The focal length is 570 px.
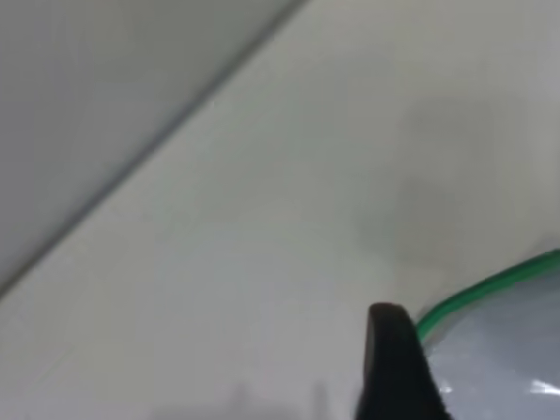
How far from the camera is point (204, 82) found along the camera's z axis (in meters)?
0.415

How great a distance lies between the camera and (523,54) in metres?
0.454

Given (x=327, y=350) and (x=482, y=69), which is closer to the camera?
(x=327, y=350)

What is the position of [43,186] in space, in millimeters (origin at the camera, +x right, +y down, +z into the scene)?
(-142, -14, 349)

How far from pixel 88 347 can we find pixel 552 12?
43.2 cm

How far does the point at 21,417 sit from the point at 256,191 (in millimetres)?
207

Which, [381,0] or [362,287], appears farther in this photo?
[381,0]

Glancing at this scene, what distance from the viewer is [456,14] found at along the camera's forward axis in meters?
0.464

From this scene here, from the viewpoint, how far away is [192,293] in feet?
1.261

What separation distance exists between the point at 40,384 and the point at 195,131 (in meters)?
0.198

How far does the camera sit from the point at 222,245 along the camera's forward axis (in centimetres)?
39.6

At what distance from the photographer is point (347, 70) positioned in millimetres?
445

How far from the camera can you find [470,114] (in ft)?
1.431

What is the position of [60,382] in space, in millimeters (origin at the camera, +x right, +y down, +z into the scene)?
(-137, 108, 363)

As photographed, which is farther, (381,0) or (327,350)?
(381,0)

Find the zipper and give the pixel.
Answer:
[491, 286]

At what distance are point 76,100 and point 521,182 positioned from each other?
0.306 metres

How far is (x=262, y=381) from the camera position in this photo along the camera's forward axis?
0.369m
